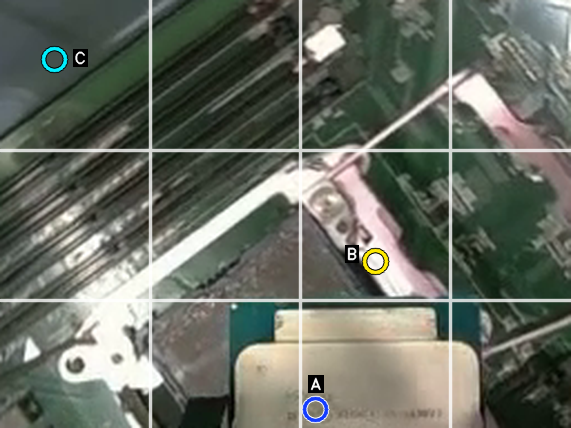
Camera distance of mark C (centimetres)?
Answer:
About 22.0 centimetres from the camera.
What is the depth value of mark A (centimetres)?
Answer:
It's 15.9 centimetres away.
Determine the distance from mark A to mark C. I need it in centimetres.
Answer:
Looks like 11.3 centimetres.
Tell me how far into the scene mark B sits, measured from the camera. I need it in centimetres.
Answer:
Approximately 23.8 centimetres.
